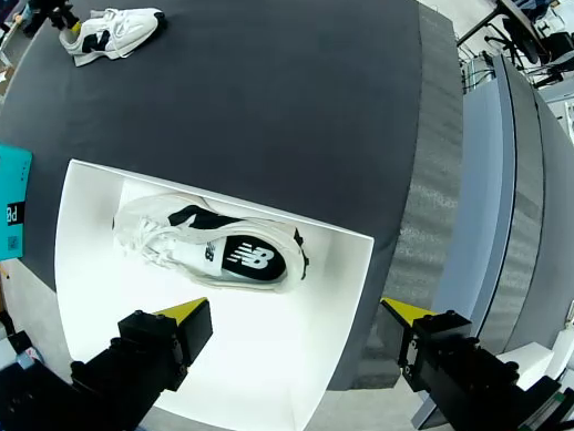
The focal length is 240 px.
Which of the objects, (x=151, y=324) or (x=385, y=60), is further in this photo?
(x=385, y=60)

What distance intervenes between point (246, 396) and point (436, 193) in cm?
49.3

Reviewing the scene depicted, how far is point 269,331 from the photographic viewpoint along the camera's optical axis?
35.1 centimetres

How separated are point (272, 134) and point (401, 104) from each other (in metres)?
0.248

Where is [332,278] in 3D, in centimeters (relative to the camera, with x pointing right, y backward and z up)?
(6.1, -30.0, -8.4)

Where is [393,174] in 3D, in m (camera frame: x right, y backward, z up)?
(0.180, -0.361, 0.069)

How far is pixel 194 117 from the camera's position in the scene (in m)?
0.340

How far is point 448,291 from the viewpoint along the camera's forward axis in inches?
22.26

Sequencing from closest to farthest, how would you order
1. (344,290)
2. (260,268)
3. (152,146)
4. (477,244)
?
(344,290) < (260,268) < (152,146) < (477,244)

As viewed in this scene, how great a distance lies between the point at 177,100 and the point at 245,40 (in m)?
0.167

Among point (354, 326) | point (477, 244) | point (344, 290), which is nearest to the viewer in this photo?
point (344, 290)

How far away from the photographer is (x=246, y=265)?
0.306 meters

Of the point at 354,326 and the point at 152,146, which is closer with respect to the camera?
the point at 152,146

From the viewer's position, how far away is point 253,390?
324 millimetres

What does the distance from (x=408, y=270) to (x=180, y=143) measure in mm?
447

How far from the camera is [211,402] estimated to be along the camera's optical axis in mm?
272

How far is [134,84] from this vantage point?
33.0 cm

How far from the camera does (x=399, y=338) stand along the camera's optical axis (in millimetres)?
82

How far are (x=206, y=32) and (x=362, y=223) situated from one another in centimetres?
46.6

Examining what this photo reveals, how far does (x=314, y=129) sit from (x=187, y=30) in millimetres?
345

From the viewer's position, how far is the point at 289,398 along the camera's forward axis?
0.311 meters

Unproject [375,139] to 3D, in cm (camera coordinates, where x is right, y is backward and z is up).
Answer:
(14.7, -35.8, 12.8)
